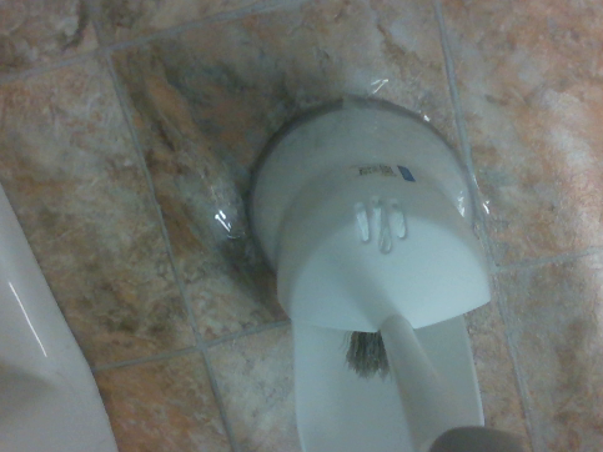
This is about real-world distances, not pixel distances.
What is the distance between the spot at pixel (144, 174) and the spot at pixel (176, 80), measured point to point?
4.8 centimeters.

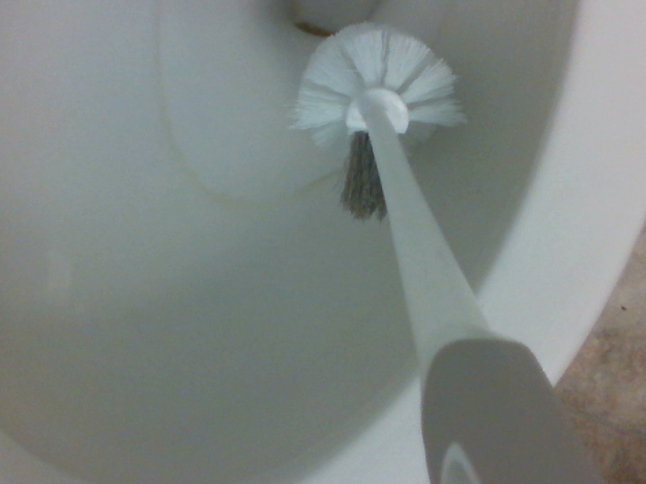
What is the distance between the spot at pixel (641, 326) and the spot at pixel (597, 337), measured point to point?
3.1 centimeters.

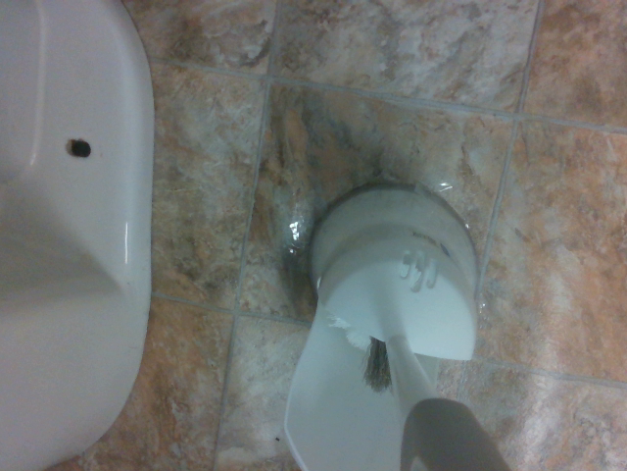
What is the distance between the spot at pixel (447, 161) and the spot at pixel (459, 204), measured point to point?
2.8 centimeters.

